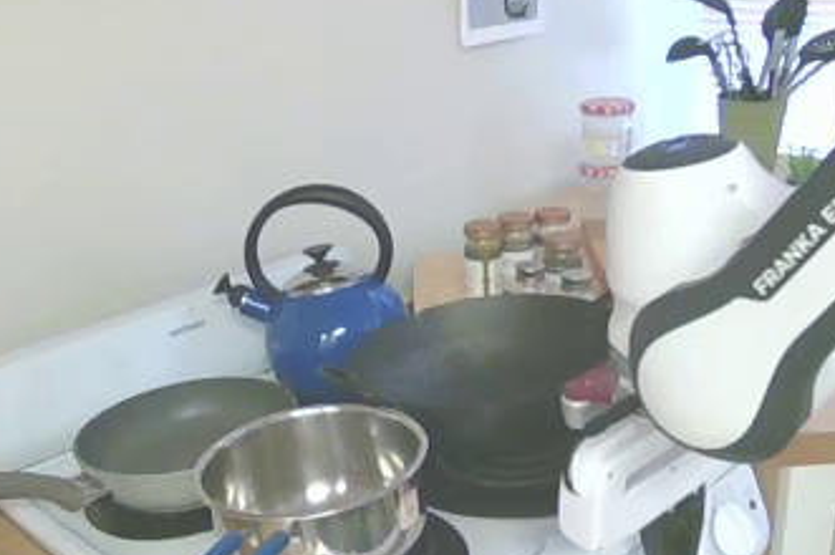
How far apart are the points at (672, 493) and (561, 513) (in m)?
0.083
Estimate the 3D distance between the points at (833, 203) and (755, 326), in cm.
7.0
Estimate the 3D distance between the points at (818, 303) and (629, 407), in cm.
21.4
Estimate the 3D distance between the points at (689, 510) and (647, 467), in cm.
8.6
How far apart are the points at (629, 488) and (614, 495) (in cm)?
1.5
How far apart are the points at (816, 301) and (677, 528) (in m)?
0.317
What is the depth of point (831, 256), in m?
0.432
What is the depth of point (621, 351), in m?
0.645
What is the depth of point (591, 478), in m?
0.632
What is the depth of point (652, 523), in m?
0.721
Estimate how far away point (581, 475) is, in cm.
63.8
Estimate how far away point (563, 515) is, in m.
0.663
